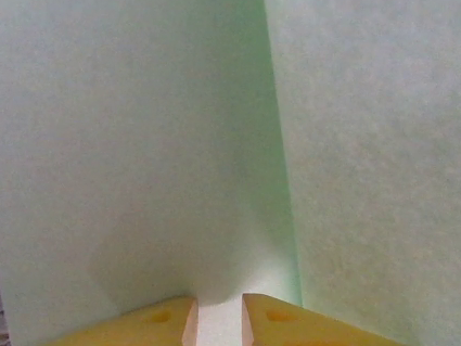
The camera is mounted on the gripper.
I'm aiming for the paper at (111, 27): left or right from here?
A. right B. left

B.

